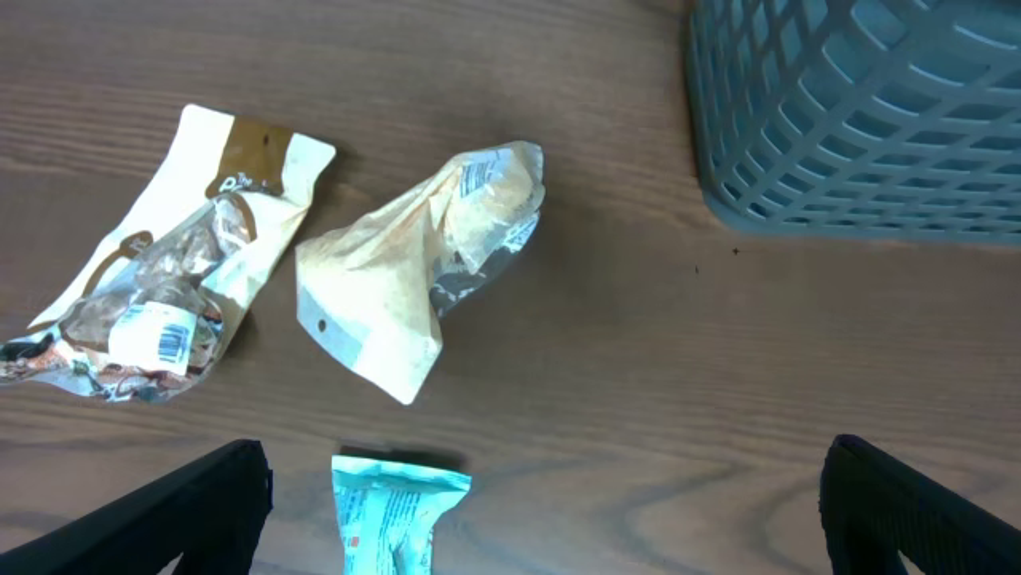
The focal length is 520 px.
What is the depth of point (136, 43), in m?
0.42
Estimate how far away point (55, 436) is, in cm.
32.3
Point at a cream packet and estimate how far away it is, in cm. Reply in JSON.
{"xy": [130, 337], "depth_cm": 29.4}
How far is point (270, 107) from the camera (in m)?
0.41
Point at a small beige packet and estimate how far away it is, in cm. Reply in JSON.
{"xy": [380, 265], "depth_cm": 31.8}
